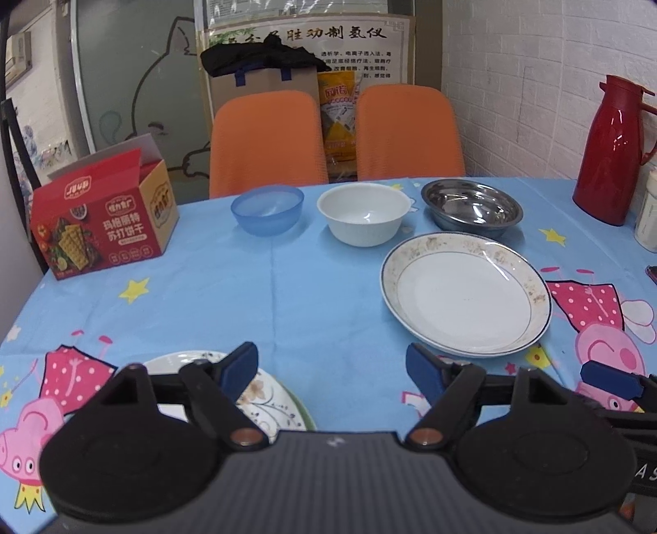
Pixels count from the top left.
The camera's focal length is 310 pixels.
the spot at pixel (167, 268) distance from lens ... 14 in
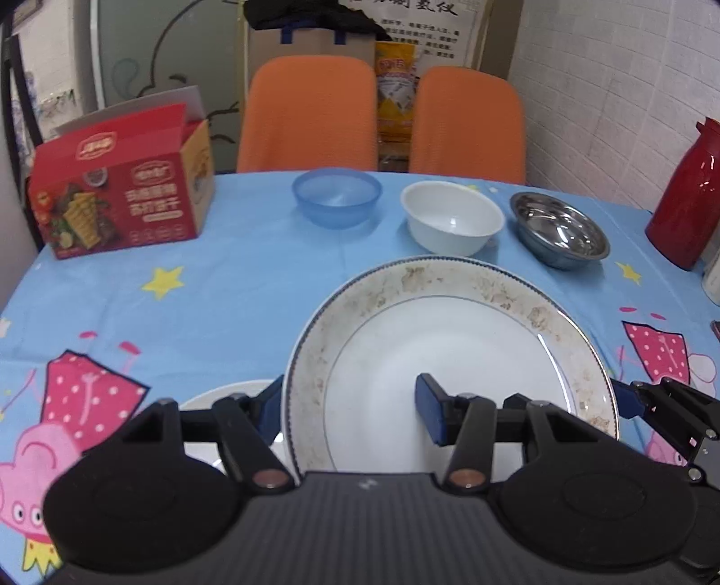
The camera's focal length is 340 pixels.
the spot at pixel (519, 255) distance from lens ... 15 in
